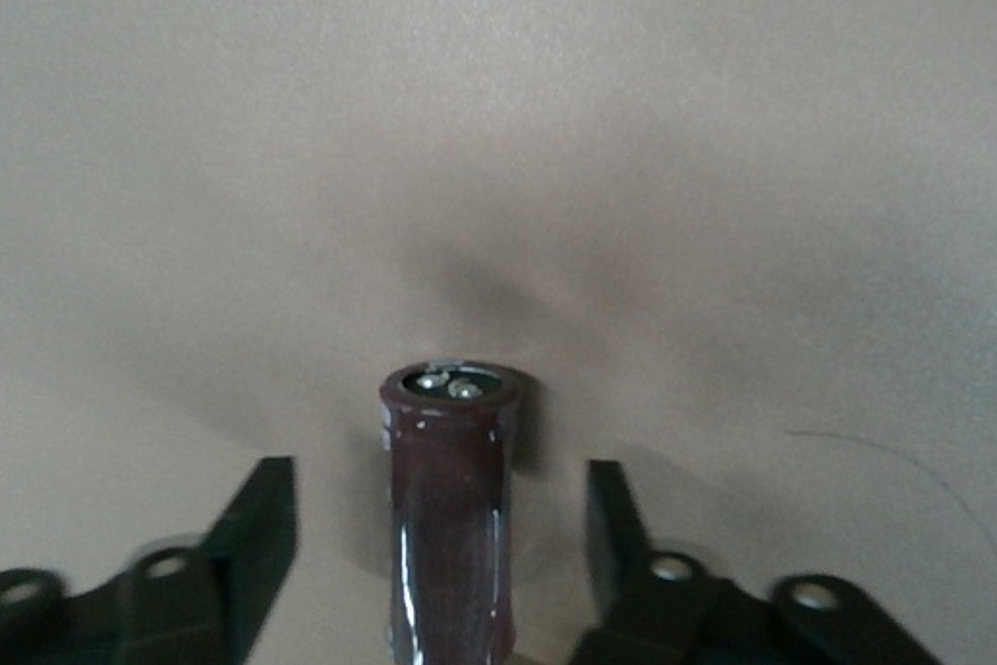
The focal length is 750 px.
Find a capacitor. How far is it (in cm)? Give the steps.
Position in the image: (451, 577)
Edge pixels: (393, 521), (509, 521)
Size in the image = 509 - 393 = 116 px
Physical size ~ 2.4 cm
Distance from the camera = focal length * physical size / size in the image = 750 * 2.4 / 116 = 15.5 cm
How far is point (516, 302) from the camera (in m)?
0.167
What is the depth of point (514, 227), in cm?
16.4
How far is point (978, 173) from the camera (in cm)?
14.8
